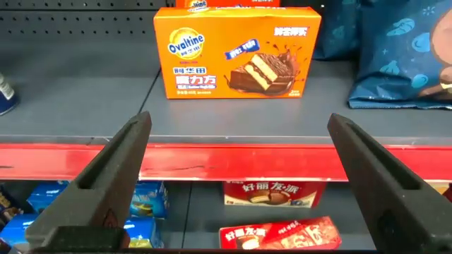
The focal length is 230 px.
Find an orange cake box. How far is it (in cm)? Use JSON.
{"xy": [236, 50], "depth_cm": 27.3}
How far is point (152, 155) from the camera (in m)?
0.245
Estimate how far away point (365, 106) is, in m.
0.284
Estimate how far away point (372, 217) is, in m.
0.086
